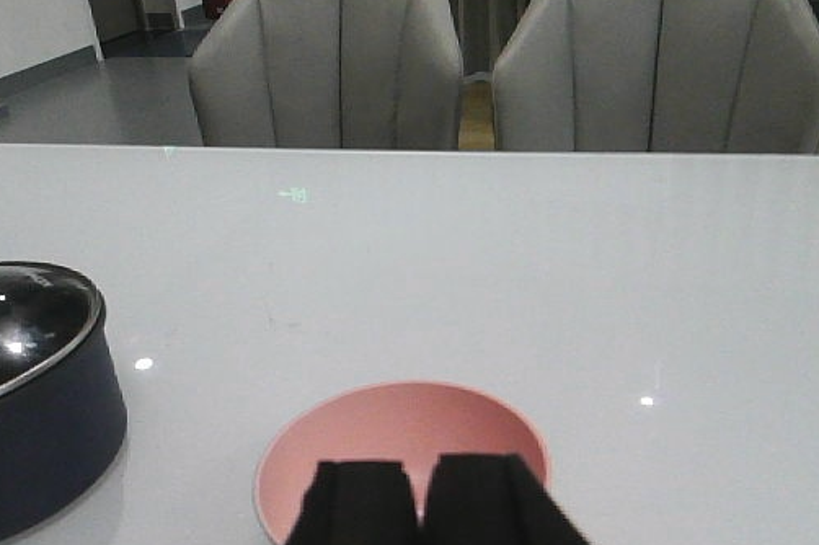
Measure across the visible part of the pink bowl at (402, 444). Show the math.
Real size ~ 13.5 cm
Edge pixels: (257, 480), (527, 421)
Size in the image = sqrt((527 - 257)**2 + (480 - 421)**2) = 276 px
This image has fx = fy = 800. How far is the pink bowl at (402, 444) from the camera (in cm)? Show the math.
Distance from the camera = focal length * real size / size in the image = 800 * 13.5 / 276 = 39.1 cm
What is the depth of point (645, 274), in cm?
63.5
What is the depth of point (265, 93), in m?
1.392
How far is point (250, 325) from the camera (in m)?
0.613
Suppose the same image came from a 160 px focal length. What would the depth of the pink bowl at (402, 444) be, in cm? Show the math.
Distance from the camera = focal length * real size / size in the image = 160 * 13.5 / 276 = 7.8 cm
